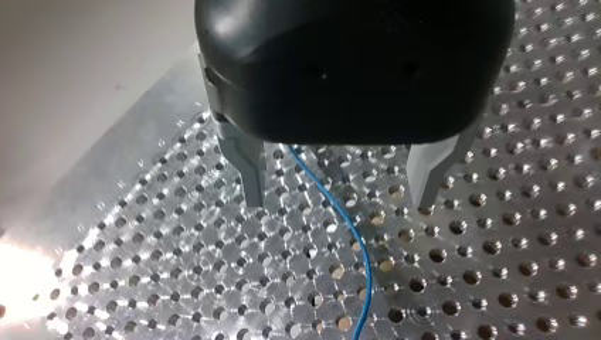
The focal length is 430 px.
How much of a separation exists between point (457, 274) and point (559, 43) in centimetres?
16.8

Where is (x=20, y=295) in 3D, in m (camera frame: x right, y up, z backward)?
(-0.191, -0.075, -0.289)

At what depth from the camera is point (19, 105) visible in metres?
0.374

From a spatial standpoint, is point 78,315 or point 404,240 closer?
point 404,240

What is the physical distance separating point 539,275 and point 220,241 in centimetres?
18.2

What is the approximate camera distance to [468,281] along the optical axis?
9.21 inches

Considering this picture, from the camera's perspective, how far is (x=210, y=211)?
28.4 centimetres

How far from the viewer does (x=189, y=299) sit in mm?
260

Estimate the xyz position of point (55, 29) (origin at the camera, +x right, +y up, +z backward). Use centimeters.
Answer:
(-23.8, 14.7, -41.1)

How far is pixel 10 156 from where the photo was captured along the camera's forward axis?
0.348m

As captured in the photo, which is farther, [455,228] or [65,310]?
[65,310]

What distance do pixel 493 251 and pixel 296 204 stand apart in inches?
4.59

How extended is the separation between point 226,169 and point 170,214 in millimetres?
48

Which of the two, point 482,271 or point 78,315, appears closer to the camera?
point 482,271

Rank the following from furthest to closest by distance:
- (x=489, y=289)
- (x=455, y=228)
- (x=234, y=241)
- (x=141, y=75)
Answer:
(x=141, y=75)
(x=234, y=241)
(x=455, y=228)
(x=489, y=289)

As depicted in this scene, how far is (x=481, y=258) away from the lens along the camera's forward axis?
23.3 centimetres

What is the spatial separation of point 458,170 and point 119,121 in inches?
9.98

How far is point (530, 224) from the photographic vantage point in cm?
23.5

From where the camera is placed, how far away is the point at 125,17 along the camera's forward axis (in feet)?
1.301

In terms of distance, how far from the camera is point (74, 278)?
0.285 metres

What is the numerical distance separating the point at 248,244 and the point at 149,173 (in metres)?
0.098

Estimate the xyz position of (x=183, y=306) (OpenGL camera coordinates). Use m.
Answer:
(-0.073, -0.074, -0.259)

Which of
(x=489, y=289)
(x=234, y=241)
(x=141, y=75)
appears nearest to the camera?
(x=489, y=289)
